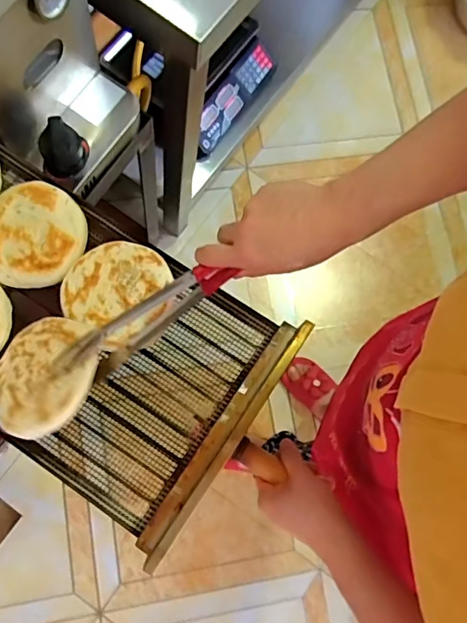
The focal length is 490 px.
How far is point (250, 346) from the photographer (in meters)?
0.572

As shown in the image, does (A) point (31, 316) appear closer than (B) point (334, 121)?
Yes

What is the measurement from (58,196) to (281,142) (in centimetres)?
98.0

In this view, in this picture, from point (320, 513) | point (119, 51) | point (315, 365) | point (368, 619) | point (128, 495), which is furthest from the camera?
point (315, 365)

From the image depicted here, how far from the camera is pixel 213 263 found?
1.466 feet

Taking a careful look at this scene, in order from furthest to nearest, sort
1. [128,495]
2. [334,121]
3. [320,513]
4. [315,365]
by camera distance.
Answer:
[334,121], [315,365], [128,495], [320,513]

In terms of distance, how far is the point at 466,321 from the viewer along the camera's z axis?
281mm

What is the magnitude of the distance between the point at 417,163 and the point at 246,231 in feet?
0.466

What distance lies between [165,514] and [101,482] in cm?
10.0

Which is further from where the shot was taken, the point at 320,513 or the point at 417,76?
the point at 417,76

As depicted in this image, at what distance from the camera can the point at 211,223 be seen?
1.386 m

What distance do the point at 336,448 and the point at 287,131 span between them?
107.5 cm

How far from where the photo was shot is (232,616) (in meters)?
1.205

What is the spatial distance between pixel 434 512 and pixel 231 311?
13.56 inches

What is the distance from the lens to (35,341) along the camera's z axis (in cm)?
51.7

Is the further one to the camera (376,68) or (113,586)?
(376,68)

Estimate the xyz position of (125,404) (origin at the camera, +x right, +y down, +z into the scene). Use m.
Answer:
(-0.123, 0.106, 0.542)

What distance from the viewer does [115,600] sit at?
111.8 centimetres

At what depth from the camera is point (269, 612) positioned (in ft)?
4.051

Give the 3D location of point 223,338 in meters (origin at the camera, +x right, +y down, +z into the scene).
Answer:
(-0.013, 0.033, 0.572)

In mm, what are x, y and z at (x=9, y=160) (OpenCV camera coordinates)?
(-281, -186, 598)

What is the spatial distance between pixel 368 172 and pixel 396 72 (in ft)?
4.330

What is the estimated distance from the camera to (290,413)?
130.3 centimetres
